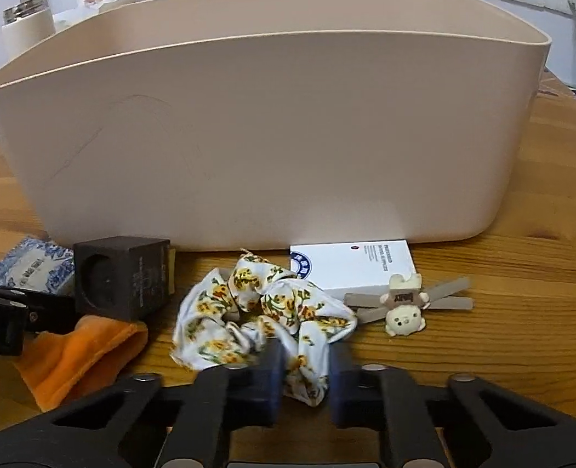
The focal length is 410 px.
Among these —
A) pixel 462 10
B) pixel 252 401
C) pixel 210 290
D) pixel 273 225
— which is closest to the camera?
pixel 252 401

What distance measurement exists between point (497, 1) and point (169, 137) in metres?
0.587

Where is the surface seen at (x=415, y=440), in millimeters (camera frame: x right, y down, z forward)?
(22, 36, 63)

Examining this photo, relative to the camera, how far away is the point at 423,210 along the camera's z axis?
0.603ft

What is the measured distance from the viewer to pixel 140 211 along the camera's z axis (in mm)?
187

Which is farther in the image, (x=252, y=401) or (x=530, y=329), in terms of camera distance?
(x=530, y=329)

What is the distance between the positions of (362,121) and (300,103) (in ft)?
0.082

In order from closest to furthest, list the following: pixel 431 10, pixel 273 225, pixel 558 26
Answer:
pixel 273 225, pixel 431 10, pixel 558 26

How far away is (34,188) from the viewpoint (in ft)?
0.595

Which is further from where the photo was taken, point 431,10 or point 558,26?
point 558,26

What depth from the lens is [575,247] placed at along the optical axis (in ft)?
0.667

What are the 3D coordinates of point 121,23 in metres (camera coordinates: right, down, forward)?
(-0.139, -0.176, 0.288)

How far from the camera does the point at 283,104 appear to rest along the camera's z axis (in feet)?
0.479

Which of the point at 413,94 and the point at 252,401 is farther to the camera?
the point at 413,94

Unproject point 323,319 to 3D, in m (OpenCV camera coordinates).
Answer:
(0.012, 0.030, 0.141)

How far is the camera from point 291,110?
0.148 meters

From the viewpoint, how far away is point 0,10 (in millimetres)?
517

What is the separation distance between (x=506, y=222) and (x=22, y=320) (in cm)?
25.5

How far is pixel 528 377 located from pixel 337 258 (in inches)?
4.07

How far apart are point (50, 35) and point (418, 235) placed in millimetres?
446

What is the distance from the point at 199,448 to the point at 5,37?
1.620ft

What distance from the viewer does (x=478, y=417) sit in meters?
0.067

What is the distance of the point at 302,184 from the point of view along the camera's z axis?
0.569ft
